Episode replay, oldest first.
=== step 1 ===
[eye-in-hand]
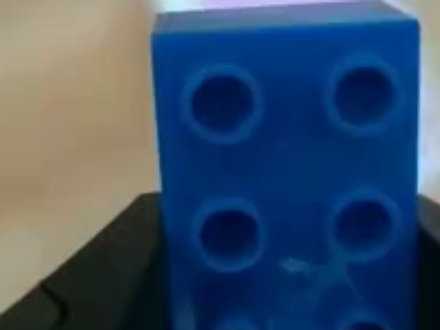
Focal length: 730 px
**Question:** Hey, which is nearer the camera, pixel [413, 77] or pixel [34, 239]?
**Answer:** Pixel [413, 77] is in front.

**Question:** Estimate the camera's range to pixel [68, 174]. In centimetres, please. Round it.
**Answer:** That's 20 cm.

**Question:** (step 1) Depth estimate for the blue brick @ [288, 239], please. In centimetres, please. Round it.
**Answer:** The depth is 9 cm.

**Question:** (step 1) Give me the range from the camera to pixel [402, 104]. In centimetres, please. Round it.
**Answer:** It's about 9 cm away.

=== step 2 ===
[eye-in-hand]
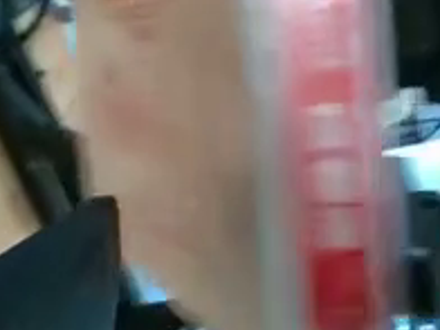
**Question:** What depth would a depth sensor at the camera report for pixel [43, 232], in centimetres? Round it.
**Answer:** 9 cm.

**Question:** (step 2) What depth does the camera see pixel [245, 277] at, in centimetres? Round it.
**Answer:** I'd say 11 cm.

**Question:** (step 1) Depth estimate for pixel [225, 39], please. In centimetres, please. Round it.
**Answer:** Looks like 8 cm.

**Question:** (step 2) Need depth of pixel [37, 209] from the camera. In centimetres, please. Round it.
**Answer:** That's 64 cm.

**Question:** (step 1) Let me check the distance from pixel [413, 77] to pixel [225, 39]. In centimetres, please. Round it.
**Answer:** That's roughly 2 cm.

